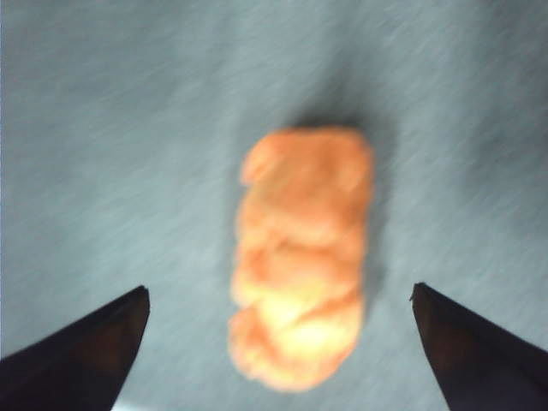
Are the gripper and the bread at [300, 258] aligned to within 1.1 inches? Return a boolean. true
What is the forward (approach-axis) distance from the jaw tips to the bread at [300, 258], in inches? 1.6
